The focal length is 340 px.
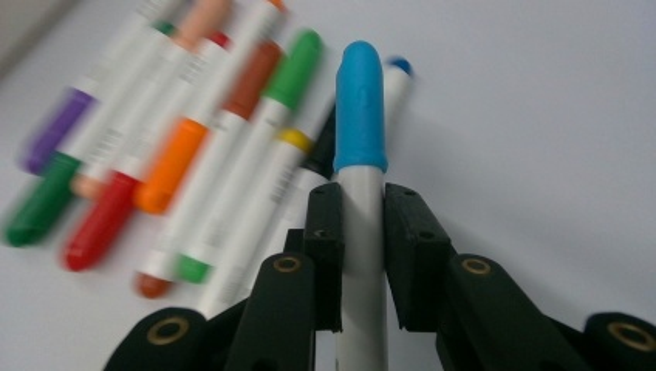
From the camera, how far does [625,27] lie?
6.95 inches

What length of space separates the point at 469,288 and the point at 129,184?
0.154m

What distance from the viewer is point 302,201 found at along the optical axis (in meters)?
0.147

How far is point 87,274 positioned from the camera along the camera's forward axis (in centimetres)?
15.7

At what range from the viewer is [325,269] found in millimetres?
73

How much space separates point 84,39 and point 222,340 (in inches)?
8.94

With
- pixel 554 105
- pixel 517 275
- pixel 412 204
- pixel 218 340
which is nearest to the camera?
pixel 218 340

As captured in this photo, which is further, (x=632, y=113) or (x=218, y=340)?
(x=632, y=113)

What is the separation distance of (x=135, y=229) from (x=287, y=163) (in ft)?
0.267

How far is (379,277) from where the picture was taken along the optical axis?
88 millimetres

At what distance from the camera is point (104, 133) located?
169 mm

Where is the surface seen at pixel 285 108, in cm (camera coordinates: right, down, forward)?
(-2.1, -3.7, 16.5)

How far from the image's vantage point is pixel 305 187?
0.487 ft

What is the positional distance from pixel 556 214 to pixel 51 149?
241mm

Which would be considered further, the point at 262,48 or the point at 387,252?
the point at 262,48

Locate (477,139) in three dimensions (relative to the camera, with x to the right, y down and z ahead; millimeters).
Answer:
(73, -22, 163)

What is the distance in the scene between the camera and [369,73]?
0.103m
